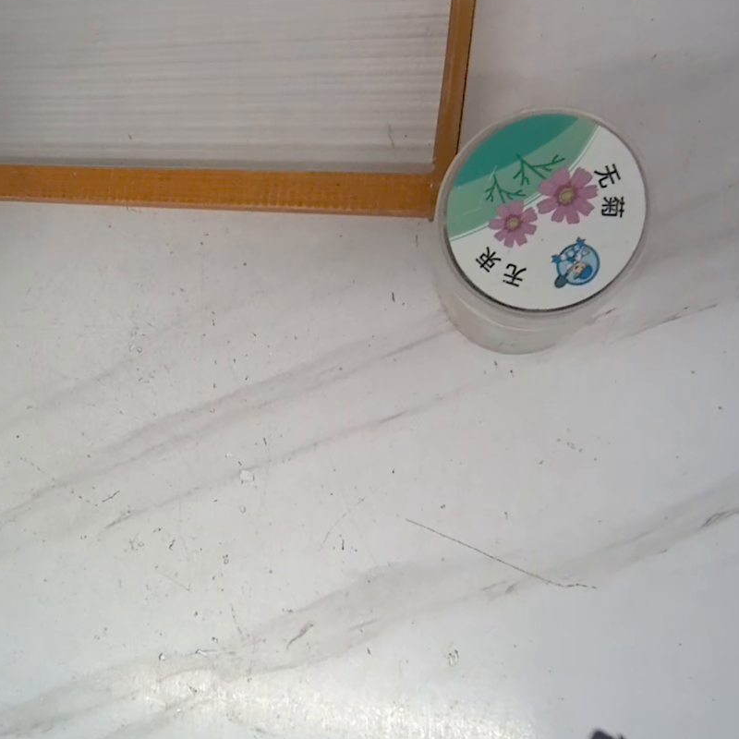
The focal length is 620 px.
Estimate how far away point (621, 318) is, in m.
0.320
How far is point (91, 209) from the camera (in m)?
0.407
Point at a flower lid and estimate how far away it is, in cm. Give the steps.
Position in the image: (542, 197)
Endpoints: (544, 113), (544, 310)
Span in pixels = 310 - 113 = 197 px
True span ≈ 7.7 cm
Distance = focal length * true span / span in pixels = 620 * 7.7 / 197 = 24.2 cm
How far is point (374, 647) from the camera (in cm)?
34.3
